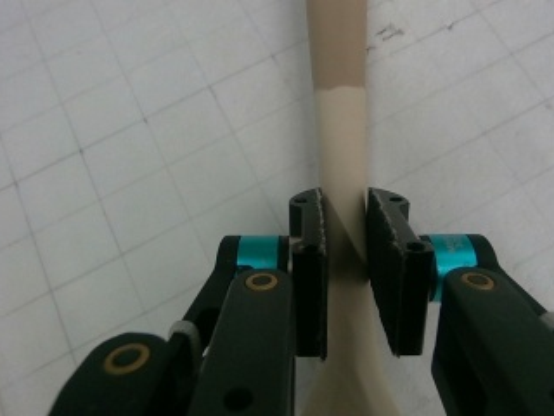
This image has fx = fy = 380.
Let me check the distance from the point at (530,59) to the point at (542,224). In mm, please. Just the number. 56
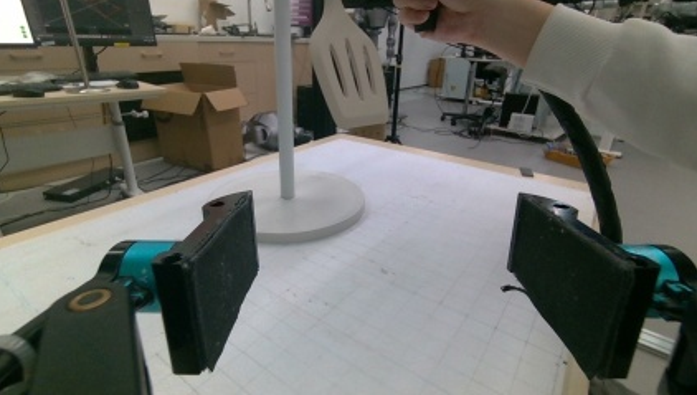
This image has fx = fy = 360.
Let me check the distance from the point at (417,361) to the point at (468,146). In mm, please. Just the number. 3062
